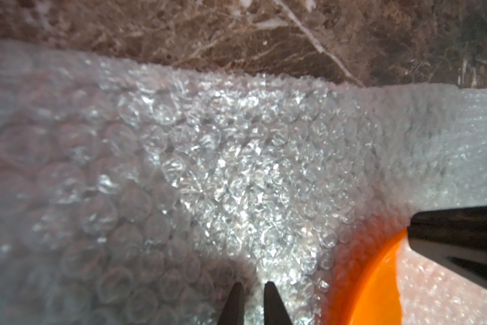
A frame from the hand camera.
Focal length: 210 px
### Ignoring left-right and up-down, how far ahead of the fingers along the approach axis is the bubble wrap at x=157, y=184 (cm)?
I'd say 1.5 cm.

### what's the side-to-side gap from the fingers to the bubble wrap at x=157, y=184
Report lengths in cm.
Maybe 4.1 cm left.

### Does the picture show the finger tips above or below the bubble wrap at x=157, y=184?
The finger tips appear below the bubble wrap at x=157, y=184 in the picture.

